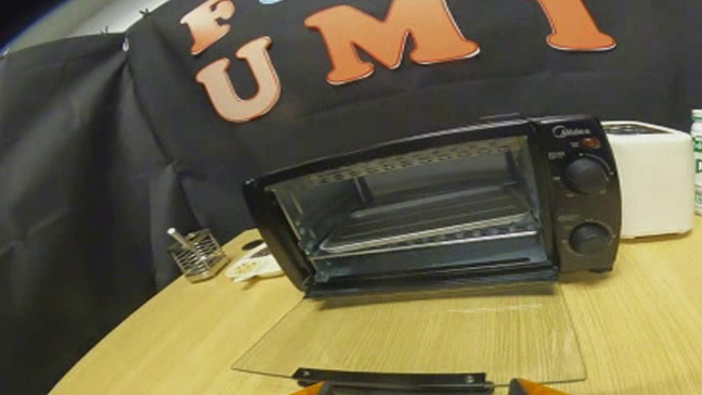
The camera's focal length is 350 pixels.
[INFO] distance from the spot at [210, 182] to the spot at [168, 149] (cm): 23
[INFO] white appliance (x, y): [655, 178]
[INFO] distance from camera to the spot at [200, 196] (cm): 121
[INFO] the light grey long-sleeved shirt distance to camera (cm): light grey long-sleeved shirt not visible
[INFO] toaster oven pixel: [434, 203]
